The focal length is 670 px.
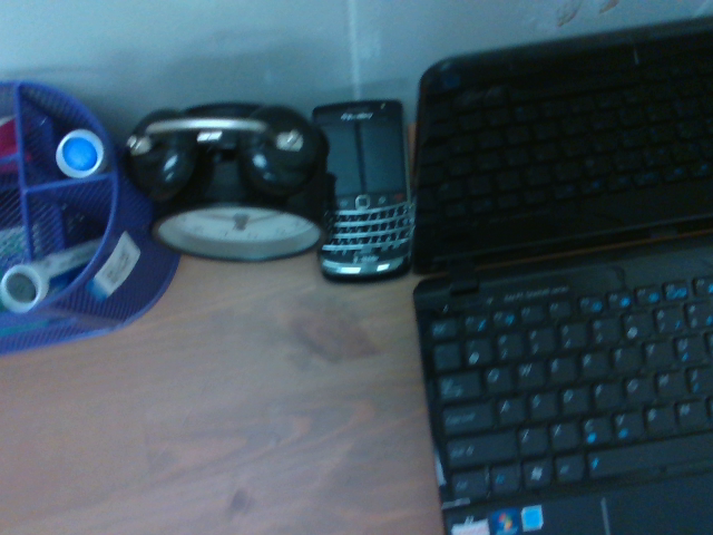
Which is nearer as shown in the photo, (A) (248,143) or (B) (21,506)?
(A) (248,143)

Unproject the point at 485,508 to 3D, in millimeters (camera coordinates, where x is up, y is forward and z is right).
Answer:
(-133, 367, 68)

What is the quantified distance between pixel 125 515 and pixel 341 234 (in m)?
0.210

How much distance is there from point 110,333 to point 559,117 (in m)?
0.301

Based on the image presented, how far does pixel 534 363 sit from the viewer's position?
377 millimetres

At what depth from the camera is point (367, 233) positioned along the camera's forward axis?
15.73 inches

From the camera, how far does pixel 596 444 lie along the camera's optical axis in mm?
369

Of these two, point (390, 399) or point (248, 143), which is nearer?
point (248, 143)

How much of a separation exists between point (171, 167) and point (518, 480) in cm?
24.4

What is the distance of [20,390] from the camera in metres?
0.414

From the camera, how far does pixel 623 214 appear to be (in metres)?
0.398

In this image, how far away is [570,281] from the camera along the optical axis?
385mm

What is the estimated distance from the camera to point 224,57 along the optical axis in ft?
1.270

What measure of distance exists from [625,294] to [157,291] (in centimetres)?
27.0

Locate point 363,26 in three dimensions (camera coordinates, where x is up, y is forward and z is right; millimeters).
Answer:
(134, 387, 3)

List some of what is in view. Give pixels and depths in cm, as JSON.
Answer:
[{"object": "black phone", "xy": [363, 186], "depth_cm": 40.4}, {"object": "lid", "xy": [567, 145], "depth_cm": 40.4}]

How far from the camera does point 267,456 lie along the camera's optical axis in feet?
1.338
